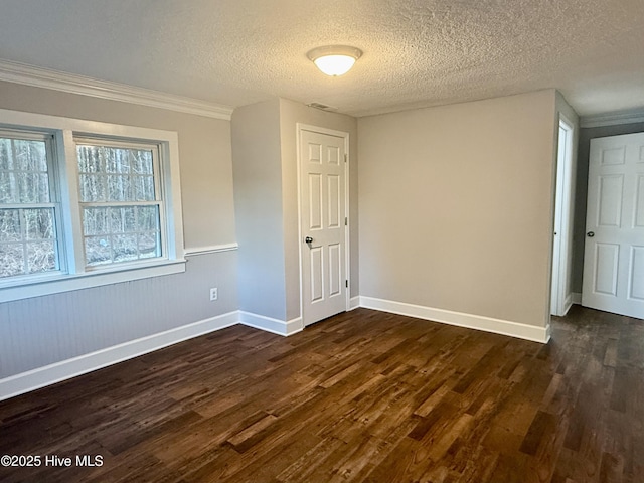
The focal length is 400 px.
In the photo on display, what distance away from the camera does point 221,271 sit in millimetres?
4188

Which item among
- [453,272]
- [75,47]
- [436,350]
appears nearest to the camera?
[75,47]

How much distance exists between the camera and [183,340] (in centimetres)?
388

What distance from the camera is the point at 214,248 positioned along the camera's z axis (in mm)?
4094

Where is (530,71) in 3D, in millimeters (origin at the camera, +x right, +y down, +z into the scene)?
(1547, -1256, 2961)

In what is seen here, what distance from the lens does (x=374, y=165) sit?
15.2 feet

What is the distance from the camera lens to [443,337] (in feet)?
12.6

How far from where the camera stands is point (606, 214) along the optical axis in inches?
176

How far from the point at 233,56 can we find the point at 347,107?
1751mm

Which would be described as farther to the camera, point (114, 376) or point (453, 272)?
point (453, 272)

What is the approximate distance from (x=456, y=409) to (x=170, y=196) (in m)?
2.95

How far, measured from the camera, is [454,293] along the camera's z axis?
13.7 ft

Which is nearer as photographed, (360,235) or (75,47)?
(75,47)

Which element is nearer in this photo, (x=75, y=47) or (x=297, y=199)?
(x=75, y=47)

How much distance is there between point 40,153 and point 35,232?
1.97 feet

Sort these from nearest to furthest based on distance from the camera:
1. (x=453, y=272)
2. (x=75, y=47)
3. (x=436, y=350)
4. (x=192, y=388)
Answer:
(x=75, y=47) < (x=192, y=388) < (x=436, y=350) < (x=453, y=272)

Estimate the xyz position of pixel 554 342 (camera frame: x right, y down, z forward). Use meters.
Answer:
(2.13, 0.93, 3.66)

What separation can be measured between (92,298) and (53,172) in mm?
1024

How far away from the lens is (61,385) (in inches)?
118

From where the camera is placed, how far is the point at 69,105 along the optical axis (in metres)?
3.04

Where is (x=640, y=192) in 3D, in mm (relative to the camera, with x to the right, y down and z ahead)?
(3365, -516, 4223)

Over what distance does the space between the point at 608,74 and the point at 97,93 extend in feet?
12.9

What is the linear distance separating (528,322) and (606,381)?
0.87m
